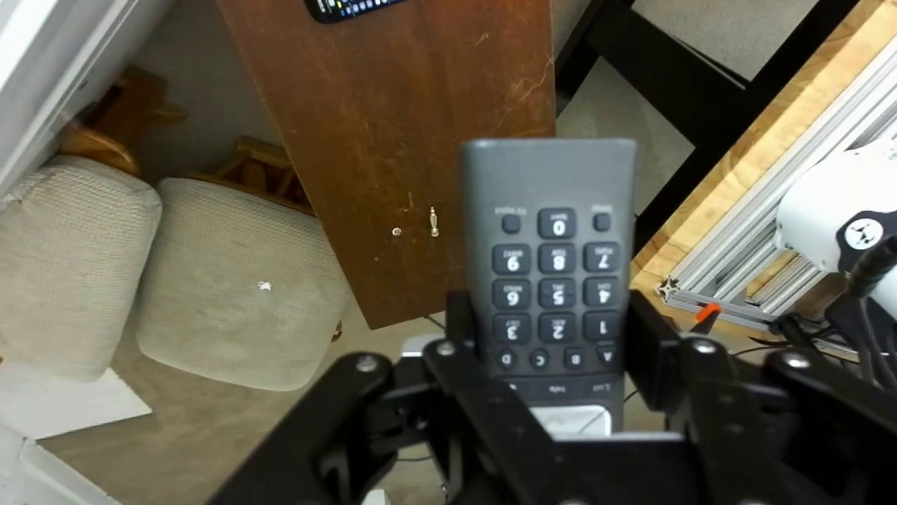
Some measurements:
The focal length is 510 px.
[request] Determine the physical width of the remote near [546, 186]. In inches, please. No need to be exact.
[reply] I'd estimate 2 in.
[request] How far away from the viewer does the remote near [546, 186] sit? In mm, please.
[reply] Maybe 139 mm.
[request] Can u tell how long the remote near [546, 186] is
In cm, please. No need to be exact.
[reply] Around 8 cm, longest side.
